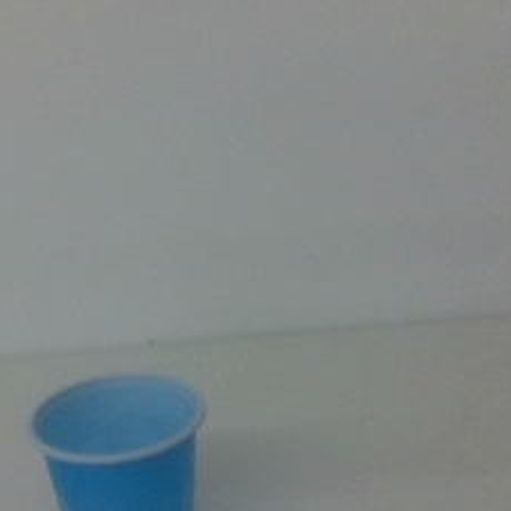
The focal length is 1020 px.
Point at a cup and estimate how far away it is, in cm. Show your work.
Position in the image: (113, 426)
Opposite edges: (52, 486), (192, 486)
Size in the image = 192 − 52 = 140 px
Actual size ≈ 5.4 cm
Distance from the camera = focal length × actual size ÷ size in the image = 1020 × 5.4 ÷ 140 = 39.3 cm
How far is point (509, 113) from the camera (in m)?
0.597
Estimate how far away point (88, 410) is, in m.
0.427
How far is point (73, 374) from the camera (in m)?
0.624
